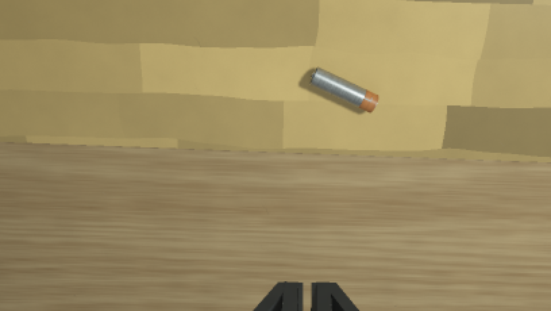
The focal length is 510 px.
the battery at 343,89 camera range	36.4 cm
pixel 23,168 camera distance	43.0 cm
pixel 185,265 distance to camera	45.3 cm
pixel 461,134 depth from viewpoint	38.2 cm
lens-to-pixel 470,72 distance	36.4 cm
